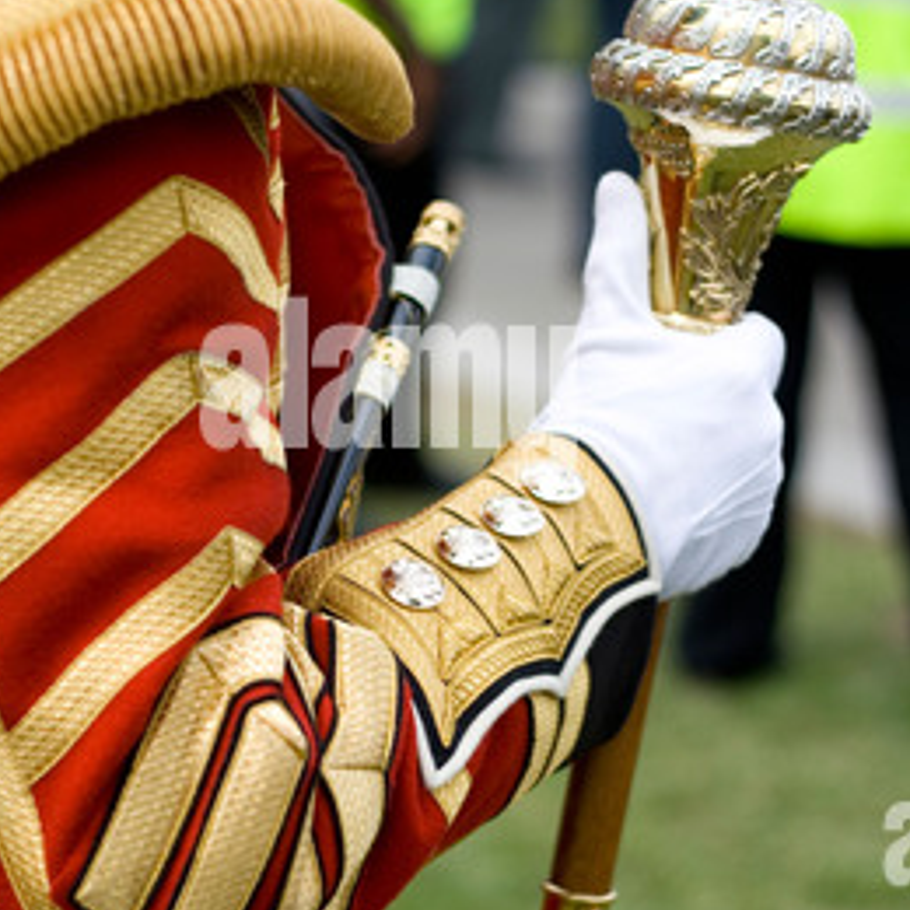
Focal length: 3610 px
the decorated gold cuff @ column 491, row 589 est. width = 0.12 m
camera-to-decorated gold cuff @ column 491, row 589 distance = 1.86 m
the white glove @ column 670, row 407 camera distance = 1.93 m
